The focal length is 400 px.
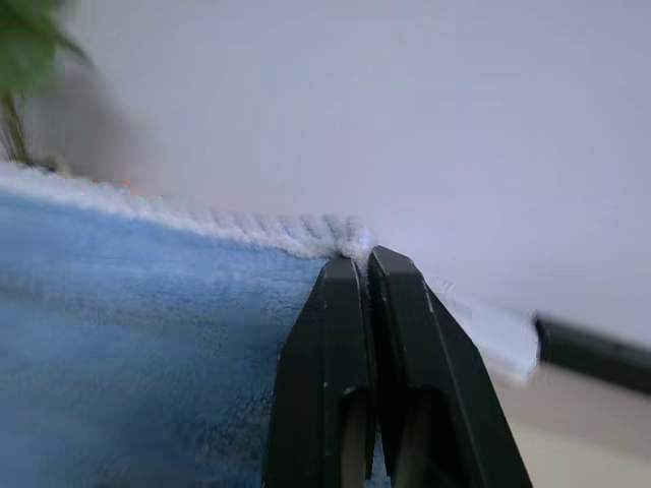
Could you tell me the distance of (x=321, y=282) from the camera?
0.261 feet

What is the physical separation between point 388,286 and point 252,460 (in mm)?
45

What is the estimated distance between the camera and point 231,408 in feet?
0.294

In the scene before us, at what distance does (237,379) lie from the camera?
94 millimetres

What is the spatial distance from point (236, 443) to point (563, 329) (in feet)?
1.497

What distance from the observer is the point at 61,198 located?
4.83 inches

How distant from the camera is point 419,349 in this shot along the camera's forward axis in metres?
0.063

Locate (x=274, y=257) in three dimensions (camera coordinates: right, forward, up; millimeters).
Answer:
(-13, 107, -4)

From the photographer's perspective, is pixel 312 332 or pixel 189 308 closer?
pixel 312 332

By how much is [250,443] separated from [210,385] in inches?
0.68

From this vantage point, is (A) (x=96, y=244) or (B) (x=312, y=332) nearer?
(B) (x=312, y=332)

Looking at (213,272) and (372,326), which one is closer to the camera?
(372,326)

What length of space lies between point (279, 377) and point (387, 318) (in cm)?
2.1

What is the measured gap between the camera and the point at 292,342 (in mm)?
68

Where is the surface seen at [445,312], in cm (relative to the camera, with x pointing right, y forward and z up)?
(2.2, 7.2, -1.2)

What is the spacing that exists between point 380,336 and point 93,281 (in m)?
0.088

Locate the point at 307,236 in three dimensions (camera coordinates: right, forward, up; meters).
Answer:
(-0.004, 0.105, 0.002)

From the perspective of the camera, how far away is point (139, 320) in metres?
0.108

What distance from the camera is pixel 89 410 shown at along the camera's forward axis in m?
0.098

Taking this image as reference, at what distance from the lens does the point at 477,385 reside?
6.1cm

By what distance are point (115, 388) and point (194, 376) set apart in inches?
0.84
